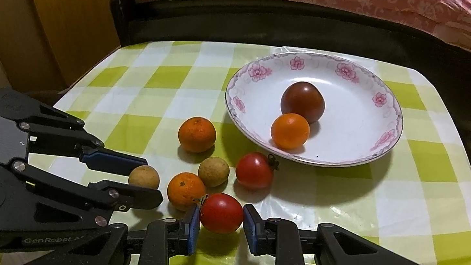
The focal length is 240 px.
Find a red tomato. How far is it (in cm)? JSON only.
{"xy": [222, 212], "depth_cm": 13.9}
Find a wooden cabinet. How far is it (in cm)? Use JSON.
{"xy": [53, 7], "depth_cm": 49.4}
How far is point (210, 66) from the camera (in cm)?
32.7
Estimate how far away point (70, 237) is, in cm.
9.4
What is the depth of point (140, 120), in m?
0.266
